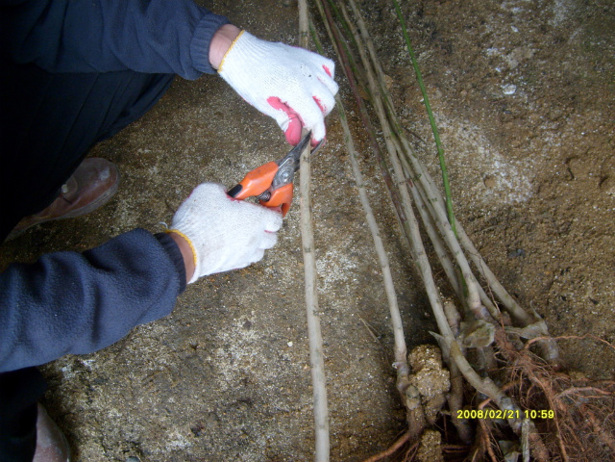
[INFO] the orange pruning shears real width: 0.062 meters
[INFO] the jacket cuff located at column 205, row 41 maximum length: 0.076 meters
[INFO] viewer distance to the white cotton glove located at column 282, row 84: 0.720 meters
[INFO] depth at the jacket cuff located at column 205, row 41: 0.705 meters
